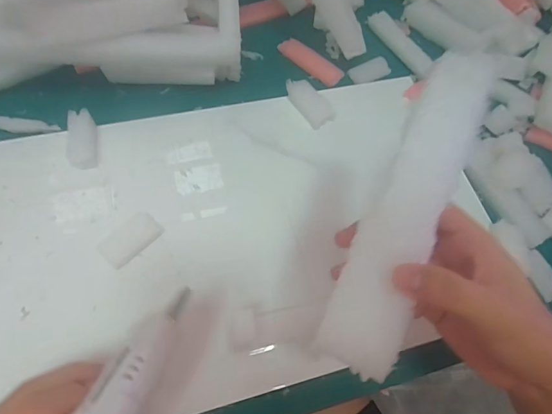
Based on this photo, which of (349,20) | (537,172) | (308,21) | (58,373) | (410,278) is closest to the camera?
(410,278)

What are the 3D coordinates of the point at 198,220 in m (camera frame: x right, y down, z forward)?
(-0.077, 0.013, 0.386)

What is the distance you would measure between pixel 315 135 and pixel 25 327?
33.7cm

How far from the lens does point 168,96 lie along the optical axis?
1.502 ft

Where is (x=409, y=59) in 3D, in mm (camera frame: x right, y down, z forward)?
(175, -195, 513)

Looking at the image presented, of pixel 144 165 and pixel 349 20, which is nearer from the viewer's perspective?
pixel 144 165

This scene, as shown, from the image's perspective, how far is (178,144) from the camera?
41.9 cm

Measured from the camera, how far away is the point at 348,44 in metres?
0.463

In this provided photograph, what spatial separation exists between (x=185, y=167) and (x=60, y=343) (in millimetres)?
196

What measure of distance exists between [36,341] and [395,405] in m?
0.971

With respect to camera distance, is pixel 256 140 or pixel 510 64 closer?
pixel 256 140

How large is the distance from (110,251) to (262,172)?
0.555 feet

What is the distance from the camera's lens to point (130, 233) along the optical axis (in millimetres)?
364

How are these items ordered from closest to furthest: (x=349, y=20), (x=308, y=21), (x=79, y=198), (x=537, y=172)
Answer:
1. (x=79, y=198)
2. (x=537, y=172)
3. (x=349, y=20)
4. (x=308, y=21)

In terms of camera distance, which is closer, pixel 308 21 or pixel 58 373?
pixel 58 373

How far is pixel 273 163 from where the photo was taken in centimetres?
42.1

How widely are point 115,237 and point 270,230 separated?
0.481 feet

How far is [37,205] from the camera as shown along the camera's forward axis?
0.375m

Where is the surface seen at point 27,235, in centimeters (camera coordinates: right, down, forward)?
(-23.3, 2.6, 35.9)

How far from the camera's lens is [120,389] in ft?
0.683

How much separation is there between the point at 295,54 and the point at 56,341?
1.357ft

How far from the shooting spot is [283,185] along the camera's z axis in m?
0.407

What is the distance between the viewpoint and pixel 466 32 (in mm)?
506
